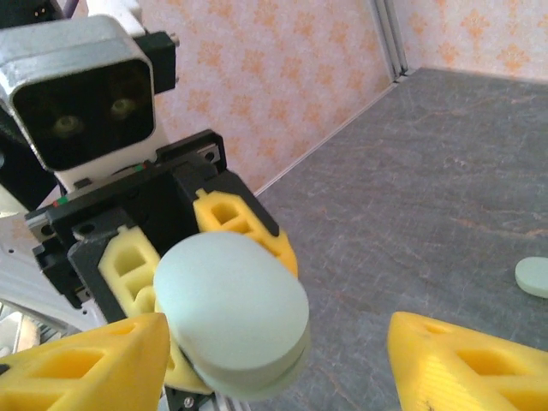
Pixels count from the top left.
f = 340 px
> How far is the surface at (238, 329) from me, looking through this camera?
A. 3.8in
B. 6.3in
A. 3.8in
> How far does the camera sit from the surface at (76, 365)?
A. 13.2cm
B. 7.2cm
B. 7.2cm
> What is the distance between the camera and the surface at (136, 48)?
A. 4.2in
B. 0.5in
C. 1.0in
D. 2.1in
A. 4.2in
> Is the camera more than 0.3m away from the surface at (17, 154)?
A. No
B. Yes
A. No
